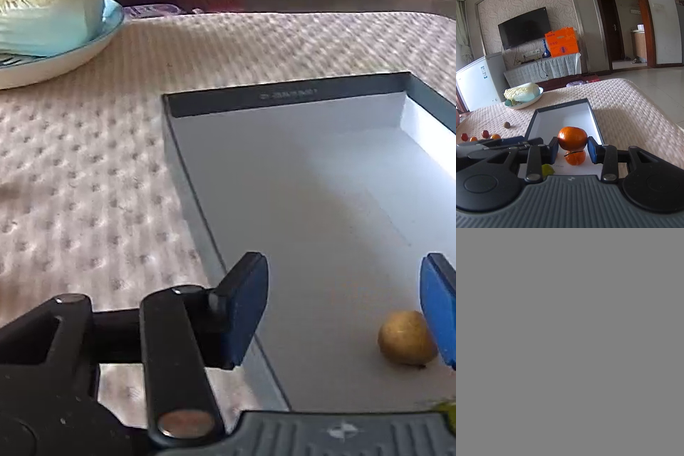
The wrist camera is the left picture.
The small tan fruit near 403,338 is how far from the camera? Reply in plain English. Somewhere near 19.5 cm.
Does the gap between the lens and the cabbage near 4,4 exceed 30 cm? Write 1 for yes and 0 for no. 1
From the camera, how far is point 56,205? Reply in plain English. The camera is 28.9 cm from point 56,205.
depth of the pink quilted counter near 61,136
Reply in plain English. The pink quilted counter near 61,136 sits about 34.6 cm away.
depth check: point 270,232 vs point 178,328, which is farther
Reply in plain English. Point 270,232, by depth.
Estimate the distance from the camera to point 283,282. Reply in plain English. It's roughly 24.4 cm from the lens.
how far between the pink quilted counter near 61,136 and the small tan fruit near 403,338
Reply in plain English. I get 25.6 cm.
Is point 307,115 or is point 284,38 the farther one from the camera? Reply in plain English. Point 284,38 is farther.
